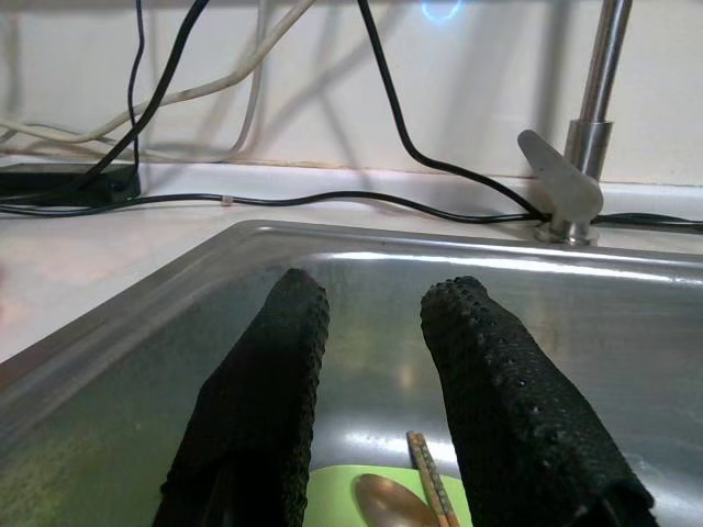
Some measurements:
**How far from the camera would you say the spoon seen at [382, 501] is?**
Its depth is about 310 mm.

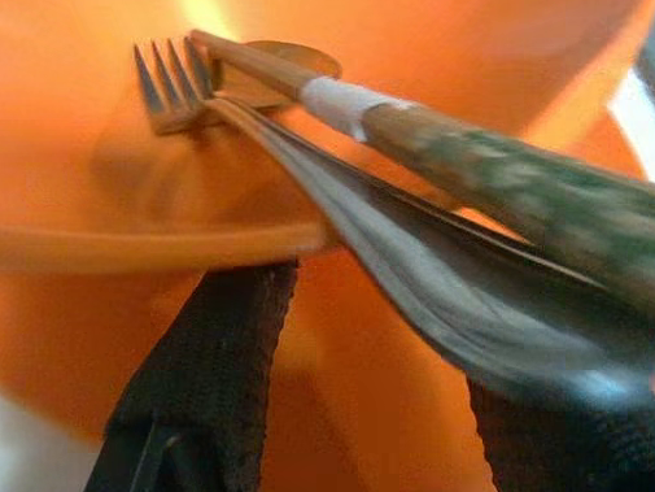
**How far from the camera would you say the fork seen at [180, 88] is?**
Its depth is about 172 mm.

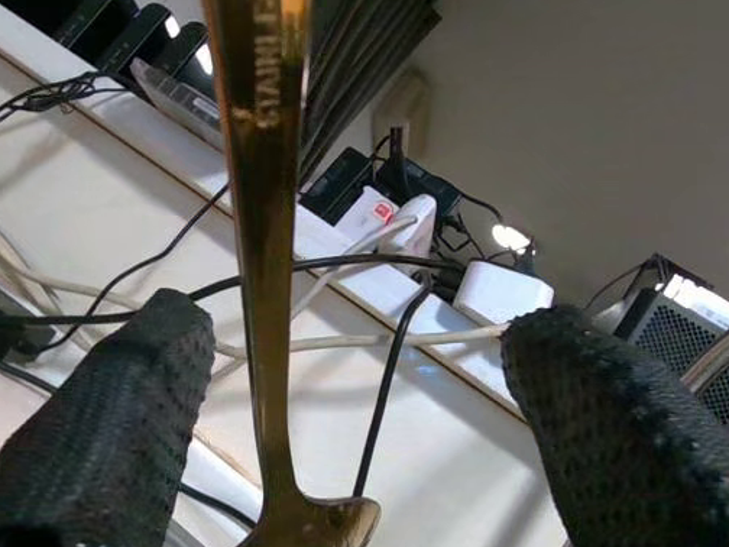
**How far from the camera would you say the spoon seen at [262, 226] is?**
Its depth is about 64 mm.

